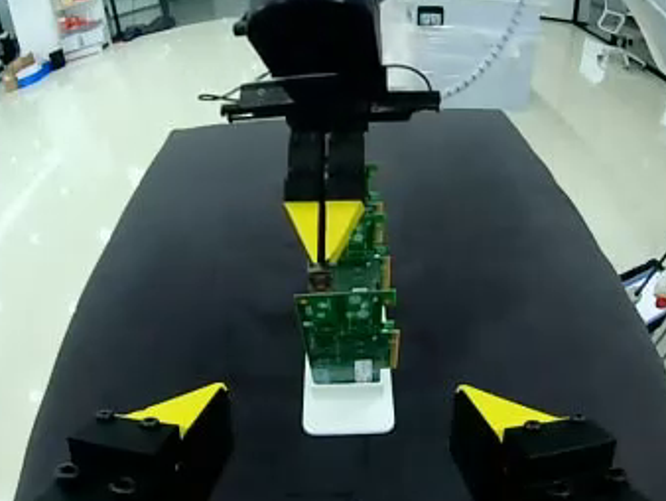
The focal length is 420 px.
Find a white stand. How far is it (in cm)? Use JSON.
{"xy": [355, 407], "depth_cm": 34.8}
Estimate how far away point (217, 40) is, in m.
4.30
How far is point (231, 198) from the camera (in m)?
0.60
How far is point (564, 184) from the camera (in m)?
2.02
